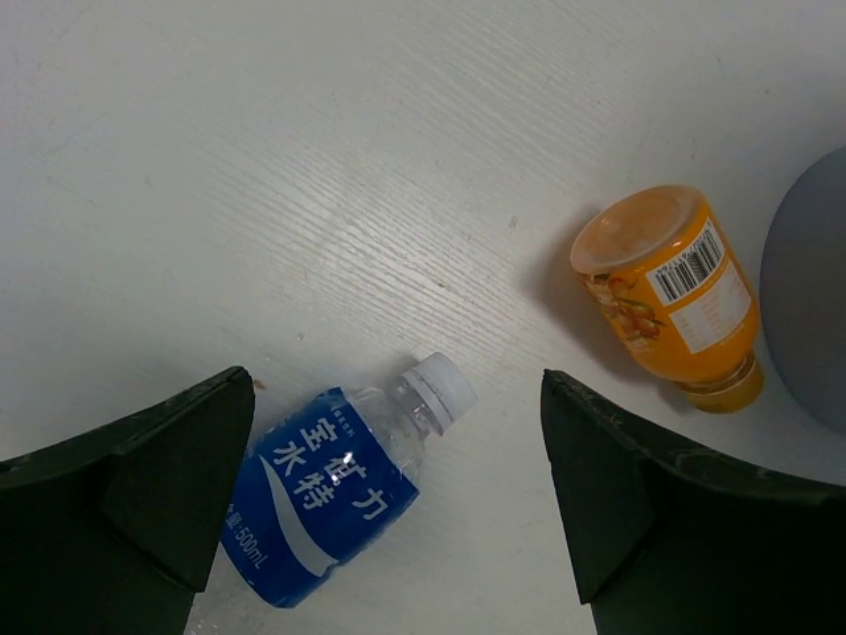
**If the blue-labelled bottle at (324, 483) and the orange bottle at (653, 258) traded places, would the orange bottle at (653, 258) then be on the right or left of the blue-labelled bottle at (324, 483) in the photo?**
left

**Without any mirroring error, which side of the gripper does the orange bottle at (653, 258) show up on in the camera image, left or right?**
right

